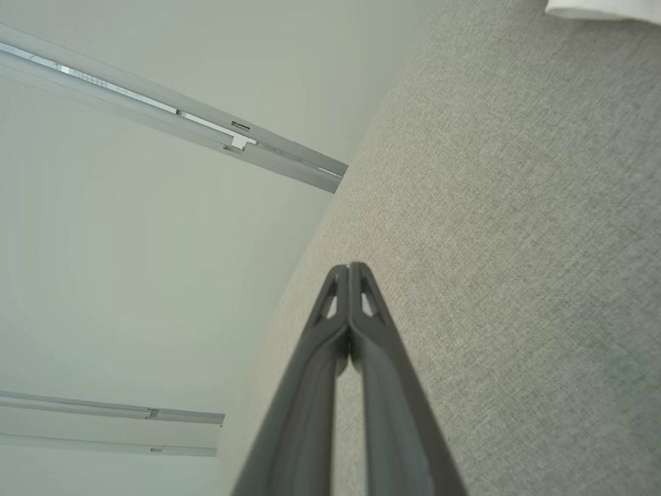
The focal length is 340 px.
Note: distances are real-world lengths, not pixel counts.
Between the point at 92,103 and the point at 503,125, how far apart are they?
20.92 inches

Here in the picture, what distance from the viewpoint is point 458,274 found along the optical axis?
0.195 metres

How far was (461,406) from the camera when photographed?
0.553 feet

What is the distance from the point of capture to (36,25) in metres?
0.421

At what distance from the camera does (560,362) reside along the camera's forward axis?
0.134m

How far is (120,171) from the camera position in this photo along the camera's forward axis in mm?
542

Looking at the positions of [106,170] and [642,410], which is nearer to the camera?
[642,410]

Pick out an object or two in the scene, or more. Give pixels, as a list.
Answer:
- garment (654, 11)

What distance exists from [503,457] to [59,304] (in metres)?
0.769

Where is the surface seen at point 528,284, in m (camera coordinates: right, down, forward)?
(0.091, 0.017, 0.155)

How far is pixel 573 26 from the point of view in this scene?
0.570 ft

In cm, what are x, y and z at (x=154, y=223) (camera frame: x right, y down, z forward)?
(-30.9, -4.3, 59.7)

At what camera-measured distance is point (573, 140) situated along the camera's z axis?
0.509ft

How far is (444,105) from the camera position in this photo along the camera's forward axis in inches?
10.47

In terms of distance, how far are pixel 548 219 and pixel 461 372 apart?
0.284ft

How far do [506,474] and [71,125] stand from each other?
637mm

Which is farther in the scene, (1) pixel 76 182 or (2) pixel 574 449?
(1) pixel 76 182

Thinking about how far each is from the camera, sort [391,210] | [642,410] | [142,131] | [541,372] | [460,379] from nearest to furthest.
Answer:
[642,410] < [541,372] < [460,379] < [391,210] < [142,131]
